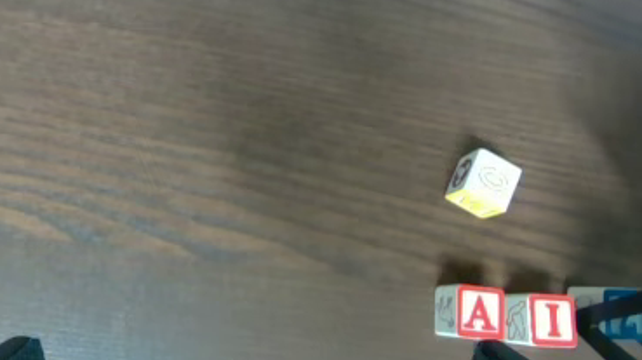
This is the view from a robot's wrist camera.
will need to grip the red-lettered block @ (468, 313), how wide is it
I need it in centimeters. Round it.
4

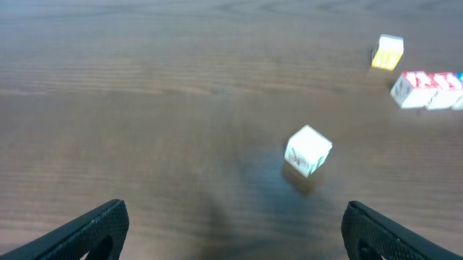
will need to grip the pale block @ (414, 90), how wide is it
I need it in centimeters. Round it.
4

